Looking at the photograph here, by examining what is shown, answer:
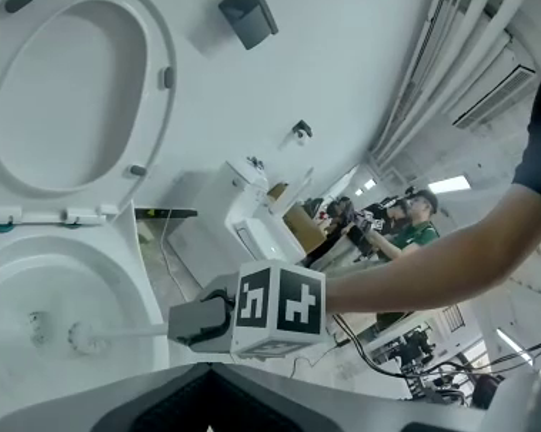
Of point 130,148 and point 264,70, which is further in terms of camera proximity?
point 264,70

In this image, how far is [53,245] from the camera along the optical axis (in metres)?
0.283

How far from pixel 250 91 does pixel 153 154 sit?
30.97 inches

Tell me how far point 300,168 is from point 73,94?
7.904 ft

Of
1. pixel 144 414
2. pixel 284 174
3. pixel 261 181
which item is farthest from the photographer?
pixel 284 174

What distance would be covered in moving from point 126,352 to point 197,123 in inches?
36.76

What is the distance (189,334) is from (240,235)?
2.813 ft

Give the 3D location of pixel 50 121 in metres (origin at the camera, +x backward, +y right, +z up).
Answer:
(-0.218, -0.316, 0.169)

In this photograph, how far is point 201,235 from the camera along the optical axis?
3.800ft

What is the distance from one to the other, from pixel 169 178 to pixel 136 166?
751 millimetres

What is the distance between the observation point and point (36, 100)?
0.182m

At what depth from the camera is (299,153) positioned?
2.127 metres

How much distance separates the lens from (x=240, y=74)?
0.884 m

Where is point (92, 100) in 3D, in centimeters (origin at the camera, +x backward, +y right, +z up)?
(-26.8, -27.4, 21.1)

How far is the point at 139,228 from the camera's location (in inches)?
37.19

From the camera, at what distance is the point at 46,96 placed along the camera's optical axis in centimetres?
19.4

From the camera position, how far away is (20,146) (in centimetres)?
18.2

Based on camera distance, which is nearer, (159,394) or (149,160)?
(159,394)

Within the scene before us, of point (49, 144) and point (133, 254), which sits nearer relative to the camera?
point (49, 144)

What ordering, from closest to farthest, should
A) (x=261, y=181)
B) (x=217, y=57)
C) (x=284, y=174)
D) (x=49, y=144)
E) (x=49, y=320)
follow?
(x=49, y=144) → (x=49, y=320) → (x=217, y=57) → (x=261, y=181) → (x=284, y=174)

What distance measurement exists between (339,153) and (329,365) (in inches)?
107.53

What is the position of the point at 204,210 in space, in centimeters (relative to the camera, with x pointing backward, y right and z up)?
(-110.7, -33.9, 3.6)

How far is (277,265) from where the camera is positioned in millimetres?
180
